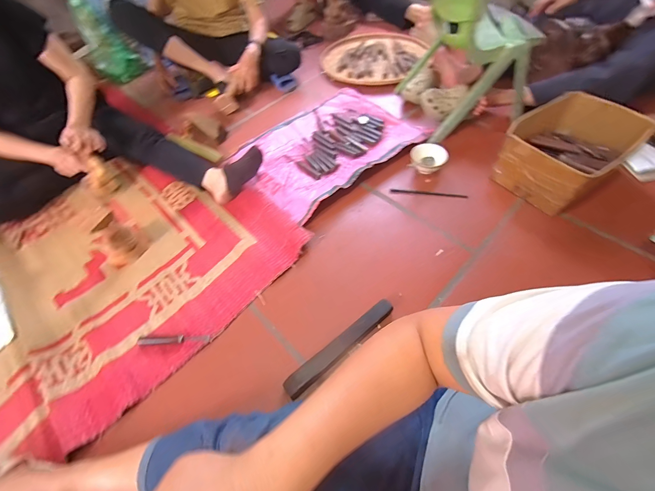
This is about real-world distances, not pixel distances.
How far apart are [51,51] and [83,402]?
103.8 centimetres

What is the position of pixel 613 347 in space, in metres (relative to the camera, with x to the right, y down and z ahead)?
(0.148, 0.053, 0.153)

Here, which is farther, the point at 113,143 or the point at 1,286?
the point at 113,143

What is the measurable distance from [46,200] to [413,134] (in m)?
1.29

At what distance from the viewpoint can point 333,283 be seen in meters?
0.84

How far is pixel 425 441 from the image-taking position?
0.39 m

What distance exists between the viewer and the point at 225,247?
2.836ft

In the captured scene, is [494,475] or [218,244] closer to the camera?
[494,475]

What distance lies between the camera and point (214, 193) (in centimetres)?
95.3

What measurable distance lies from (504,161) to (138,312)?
3.589ft

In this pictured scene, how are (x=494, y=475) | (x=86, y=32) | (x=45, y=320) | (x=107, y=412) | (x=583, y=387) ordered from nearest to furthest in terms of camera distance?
(x=583, y=387) → (x=494, y=475) → (x=107, y=412) → (x=45, y=320) → (x=86, y=32)

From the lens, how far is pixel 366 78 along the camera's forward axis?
1288 mm

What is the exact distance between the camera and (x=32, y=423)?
65.1 cm

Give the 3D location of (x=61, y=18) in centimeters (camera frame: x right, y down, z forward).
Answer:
(-119.4, -102.2, 132.4)

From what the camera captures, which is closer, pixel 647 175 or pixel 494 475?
pixel 494 475

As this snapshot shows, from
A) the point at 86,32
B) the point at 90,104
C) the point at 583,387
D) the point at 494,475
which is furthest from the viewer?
the point at 86,32

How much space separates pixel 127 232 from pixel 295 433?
0.82 metres

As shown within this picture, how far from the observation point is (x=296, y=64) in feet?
4.43

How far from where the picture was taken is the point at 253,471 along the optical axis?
21.4 cm

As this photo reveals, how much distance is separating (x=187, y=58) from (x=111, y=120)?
41.7 centimetres

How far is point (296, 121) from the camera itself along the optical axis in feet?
3.74

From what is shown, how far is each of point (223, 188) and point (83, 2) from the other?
1.14 m

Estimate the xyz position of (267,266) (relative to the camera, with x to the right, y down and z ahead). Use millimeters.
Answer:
(-165, 59, 819)
